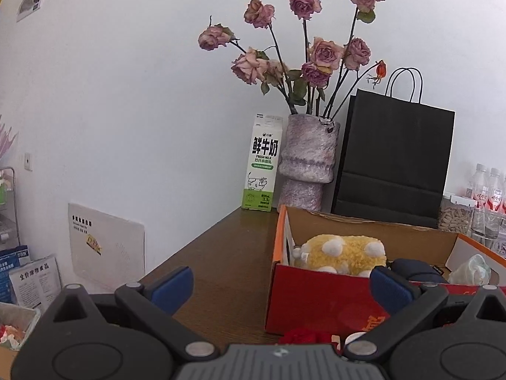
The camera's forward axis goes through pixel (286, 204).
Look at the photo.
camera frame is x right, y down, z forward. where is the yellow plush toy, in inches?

2.5, 2.4, 11.6

